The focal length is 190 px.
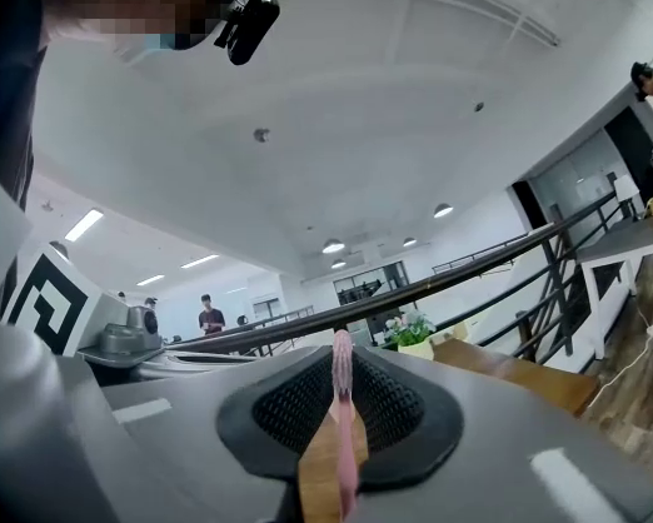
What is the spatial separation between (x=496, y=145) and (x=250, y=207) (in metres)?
5.448

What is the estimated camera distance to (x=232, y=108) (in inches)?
70.14

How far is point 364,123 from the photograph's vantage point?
2419 millimetres

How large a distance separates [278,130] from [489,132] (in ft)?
13.690

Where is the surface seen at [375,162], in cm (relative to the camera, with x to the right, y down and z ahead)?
(91.1, -188.0, 321.2)

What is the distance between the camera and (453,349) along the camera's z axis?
1.850 feet

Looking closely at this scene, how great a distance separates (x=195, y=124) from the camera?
5.880 feet

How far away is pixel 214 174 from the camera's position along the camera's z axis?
2333 mm

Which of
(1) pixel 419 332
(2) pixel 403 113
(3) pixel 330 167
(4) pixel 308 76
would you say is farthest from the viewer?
(3) pixel 330 167

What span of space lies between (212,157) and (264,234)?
187.4 cm

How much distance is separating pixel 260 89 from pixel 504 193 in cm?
571.0

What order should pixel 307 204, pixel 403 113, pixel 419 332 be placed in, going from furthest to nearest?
1. pixel 307 204
2. pixel 403 113
3. pixel 419 332

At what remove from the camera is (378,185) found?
12.636 ft

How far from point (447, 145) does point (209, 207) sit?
173.74 inches

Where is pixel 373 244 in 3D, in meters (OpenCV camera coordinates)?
(1.668, -0.596, 6.569)

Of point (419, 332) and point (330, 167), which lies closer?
point (419, 332)

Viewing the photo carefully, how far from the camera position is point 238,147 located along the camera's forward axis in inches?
90.84

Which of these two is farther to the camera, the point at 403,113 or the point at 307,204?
the point at 307,204

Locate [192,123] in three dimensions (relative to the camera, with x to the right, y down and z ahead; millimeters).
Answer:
(-1697, -1658, 1753)

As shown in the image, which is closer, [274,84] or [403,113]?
[274,84]

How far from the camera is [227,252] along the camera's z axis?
2.804 meters

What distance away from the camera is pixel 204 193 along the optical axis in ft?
7.181

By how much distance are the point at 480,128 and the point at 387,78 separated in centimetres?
244.7
